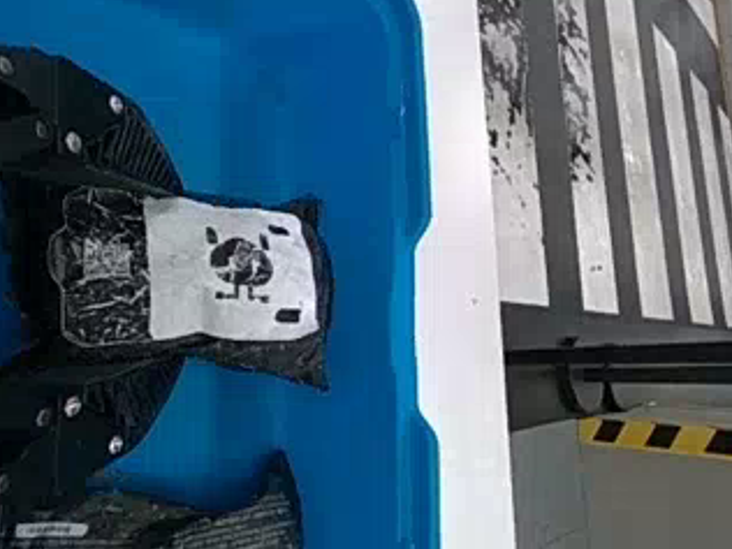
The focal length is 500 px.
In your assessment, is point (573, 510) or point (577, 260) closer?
point (573, 510)

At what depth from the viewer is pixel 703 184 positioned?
13.344 ft

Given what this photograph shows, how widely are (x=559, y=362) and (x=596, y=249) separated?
1.25 metres

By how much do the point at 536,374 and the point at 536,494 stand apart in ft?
1.38

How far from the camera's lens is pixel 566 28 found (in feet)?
8.54

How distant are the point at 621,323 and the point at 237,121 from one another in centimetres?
267.6

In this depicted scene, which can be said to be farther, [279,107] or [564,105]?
[564,105]

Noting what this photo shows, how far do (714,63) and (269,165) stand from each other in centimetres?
625.3

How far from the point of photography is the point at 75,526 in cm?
15.5

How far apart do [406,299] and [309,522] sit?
105 mm

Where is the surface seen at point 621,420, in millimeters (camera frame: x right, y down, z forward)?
(998, 571, 2005)

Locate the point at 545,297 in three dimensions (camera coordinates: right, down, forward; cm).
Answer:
(71.1, 9.2, 203.4)

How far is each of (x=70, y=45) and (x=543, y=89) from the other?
241.5 cm

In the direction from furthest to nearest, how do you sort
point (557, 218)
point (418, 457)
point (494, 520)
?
point (557, 218)
point (494, 520)
point (418, 457)

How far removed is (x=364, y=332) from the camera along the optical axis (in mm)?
216

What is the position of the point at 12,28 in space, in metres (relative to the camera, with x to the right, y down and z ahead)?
(-0.132, -0.092, 0.179)

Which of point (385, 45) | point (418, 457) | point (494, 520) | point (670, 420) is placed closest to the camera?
point (418, 457)

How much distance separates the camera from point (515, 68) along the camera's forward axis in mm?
2149

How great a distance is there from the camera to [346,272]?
0.742 feet

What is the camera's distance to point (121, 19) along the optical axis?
0.21 meters

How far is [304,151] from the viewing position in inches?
9.75

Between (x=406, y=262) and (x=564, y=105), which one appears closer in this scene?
(x=406, y=262)

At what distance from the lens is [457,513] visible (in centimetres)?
32.4
